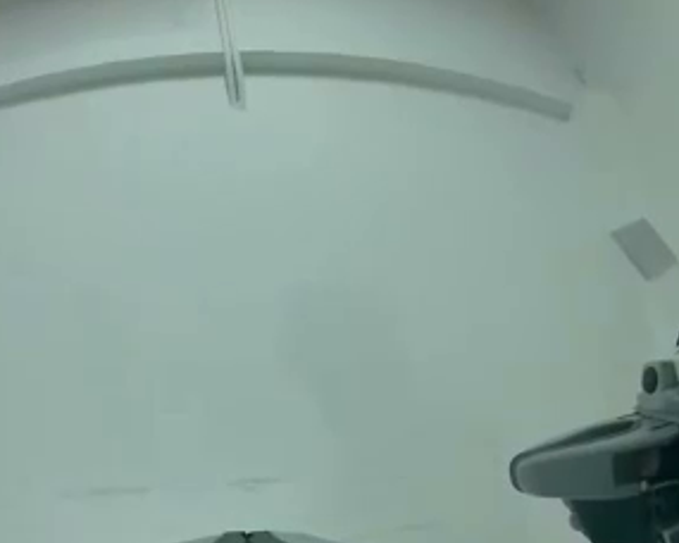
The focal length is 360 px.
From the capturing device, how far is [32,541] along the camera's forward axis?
1.390ft

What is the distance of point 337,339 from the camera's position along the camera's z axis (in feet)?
2.606

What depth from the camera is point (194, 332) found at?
70.5cm

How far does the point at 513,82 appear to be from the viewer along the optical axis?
1291 mm

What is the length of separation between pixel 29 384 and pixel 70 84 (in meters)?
0.877

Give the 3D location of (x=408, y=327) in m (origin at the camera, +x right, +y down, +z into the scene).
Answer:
(0.163, 0.127, 0.858)

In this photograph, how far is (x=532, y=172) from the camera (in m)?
1.218

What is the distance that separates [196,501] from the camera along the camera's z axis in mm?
575

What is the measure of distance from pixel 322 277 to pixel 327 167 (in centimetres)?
31.0

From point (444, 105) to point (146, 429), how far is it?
1.279 metres

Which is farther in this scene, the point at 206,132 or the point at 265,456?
the point at 206,132

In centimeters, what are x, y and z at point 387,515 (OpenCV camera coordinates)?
(12.9, 51.2, 67.7)

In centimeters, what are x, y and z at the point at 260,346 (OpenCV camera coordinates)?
(-16.3, 15.6, 73.7)

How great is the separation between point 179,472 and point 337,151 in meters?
0.883

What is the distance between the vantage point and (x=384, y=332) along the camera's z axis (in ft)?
2.741

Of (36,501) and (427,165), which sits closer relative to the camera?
(36,501)

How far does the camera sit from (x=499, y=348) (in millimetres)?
918

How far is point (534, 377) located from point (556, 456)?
2.763 ft

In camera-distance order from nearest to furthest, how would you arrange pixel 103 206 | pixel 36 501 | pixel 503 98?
pixel 36 501, pixel 103 206, pixel 503 98

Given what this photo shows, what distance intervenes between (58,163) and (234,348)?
68.6cm

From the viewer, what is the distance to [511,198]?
3.712 feet

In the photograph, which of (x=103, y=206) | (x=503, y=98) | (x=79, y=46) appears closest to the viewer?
(x=103, y=206)

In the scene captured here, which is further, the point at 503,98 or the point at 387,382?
the point at 503,98
